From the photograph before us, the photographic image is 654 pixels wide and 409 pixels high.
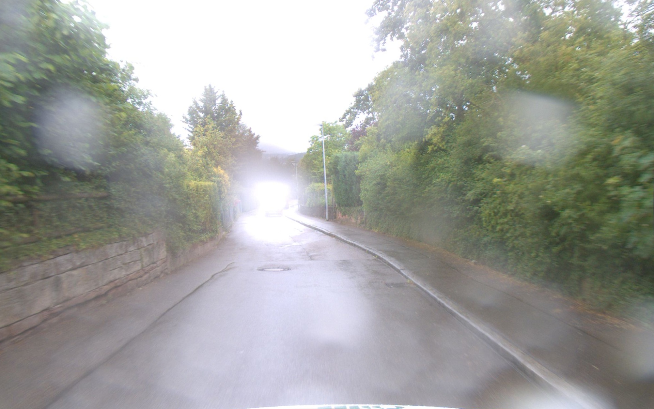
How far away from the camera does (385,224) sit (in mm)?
21292

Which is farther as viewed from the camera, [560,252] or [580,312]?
[560,252]

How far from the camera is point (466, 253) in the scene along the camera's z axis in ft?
40.3

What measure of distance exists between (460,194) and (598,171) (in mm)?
5734

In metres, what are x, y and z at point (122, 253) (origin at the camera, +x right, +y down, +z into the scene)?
(-3.44, 0.81, 9.01)

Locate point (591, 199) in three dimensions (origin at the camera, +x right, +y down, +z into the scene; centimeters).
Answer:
(275, -2, 585)

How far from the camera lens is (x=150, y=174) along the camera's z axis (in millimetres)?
10243

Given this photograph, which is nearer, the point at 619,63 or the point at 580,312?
the point at 619,63

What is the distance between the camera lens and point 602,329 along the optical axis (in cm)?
581

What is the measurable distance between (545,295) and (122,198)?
6.98 metres

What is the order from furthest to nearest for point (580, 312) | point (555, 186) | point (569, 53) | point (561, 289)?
point (569, 53) → point (561, 289) → point (555, 186) → point (580, 312)

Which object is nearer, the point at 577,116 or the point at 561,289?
the point at 577,116

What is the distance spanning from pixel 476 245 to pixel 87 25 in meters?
8.62

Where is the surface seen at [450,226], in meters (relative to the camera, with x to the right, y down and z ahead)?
(3.00, 0.60, 13.97)

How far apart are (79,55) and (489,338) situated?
5.50 metres

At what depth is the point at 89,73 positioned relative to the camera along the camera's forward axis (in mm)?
8173

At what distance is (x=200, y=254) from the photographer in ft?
53.3

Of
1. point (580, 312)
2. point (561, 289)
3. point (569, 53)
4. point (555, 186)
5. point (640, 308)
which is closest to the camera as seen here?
point (640, 308)

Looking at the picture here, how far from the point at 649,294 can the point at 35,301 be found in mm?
6712

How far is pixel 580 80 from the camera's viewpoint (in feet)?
25.5

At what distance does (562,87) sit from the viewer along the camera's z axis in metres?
8.29

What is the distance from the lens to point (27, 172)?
6.44 metres

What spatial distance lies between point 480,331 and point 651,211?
7.30 feet
